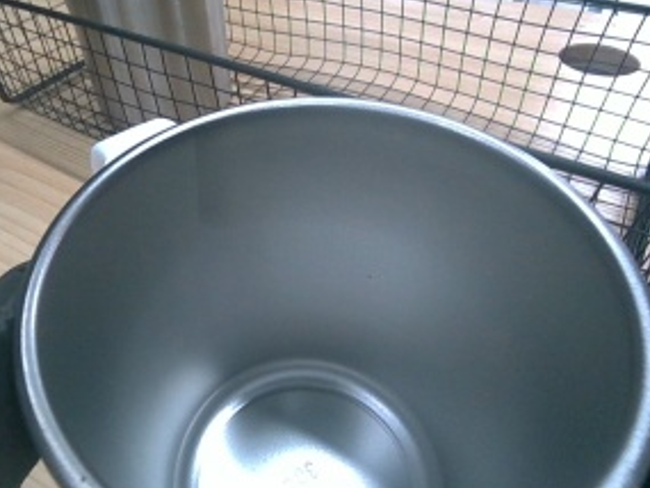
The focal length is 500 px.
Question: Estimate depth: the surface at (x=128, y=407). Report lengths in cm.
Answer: approximately 9 cm

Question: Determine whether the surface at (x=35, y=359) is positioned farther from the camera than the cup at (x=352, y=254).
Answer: no

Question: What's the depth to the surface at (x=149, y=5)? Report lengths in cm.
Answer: approximately 25 cm

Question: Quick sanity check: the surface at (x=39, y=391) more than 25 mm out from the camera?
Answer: yes

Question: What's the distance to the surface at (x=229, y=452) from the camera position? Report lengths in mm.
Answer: approximately 103 mm

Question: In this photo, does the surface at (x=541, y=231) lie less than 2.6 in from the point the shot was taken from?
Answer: no

